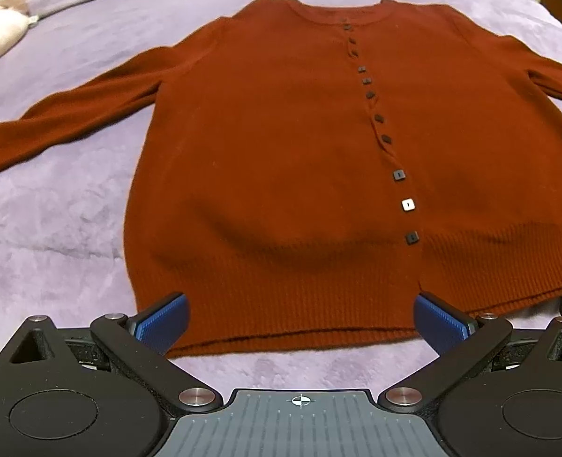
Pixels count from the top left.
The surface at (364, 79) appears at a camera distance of 36.2 centimeters.
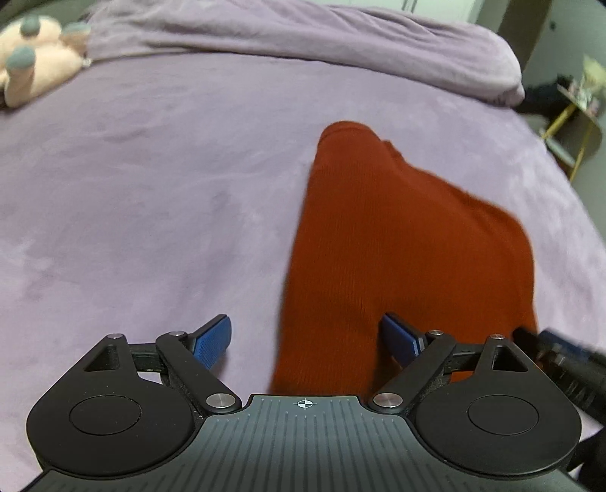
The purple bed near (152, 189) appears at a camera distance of 25.1 centimeters.
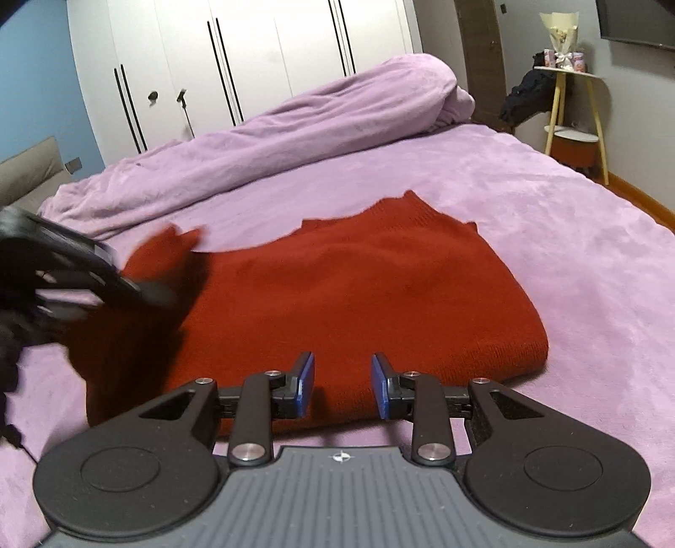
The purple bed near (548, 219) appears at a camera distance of 29.0 centimeters.
